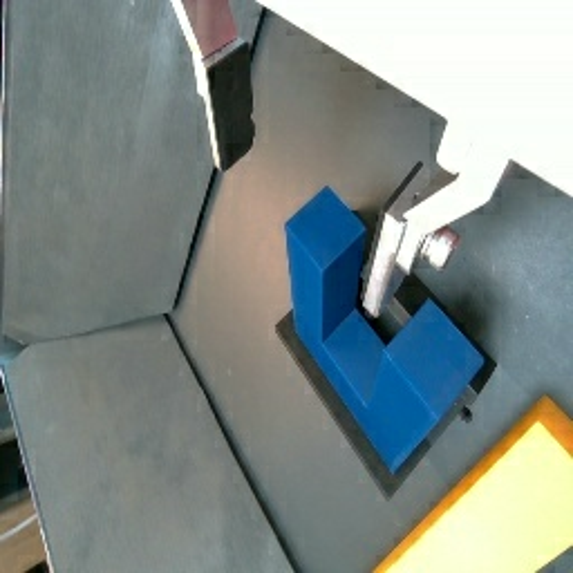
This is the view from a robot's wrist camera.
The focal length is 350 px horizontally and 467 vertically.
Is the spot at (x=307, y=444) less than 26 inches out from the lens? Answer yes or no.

Yes.

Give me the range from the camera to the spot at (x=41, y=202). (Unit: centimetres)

37.8 centimetres.

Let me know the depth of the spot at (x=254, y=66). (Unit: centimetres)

31.4 centimetres.

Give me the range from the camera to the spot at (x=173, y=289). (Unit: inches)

16.2 inches.

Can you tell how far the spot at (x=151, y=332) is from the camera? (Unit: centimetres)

43.6 centimetres.

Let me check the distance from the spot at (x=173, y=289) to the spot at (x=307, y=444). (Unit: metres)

0.208 metres.

